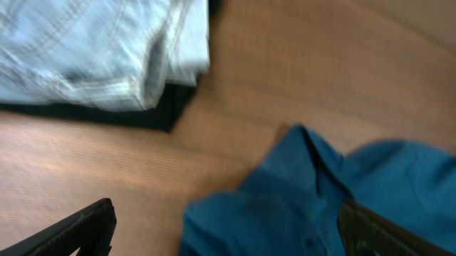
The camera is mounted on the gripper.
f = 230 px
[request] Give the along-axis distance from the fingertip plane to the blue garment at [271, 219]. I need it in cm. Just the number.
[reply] 11.8
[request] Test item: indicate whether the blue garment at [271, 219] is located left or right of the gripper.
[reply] right
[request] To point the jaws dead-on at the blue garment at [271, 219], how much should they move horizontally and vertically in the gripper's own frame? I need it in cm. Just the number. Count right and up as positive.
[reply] (4.9, -13.4)
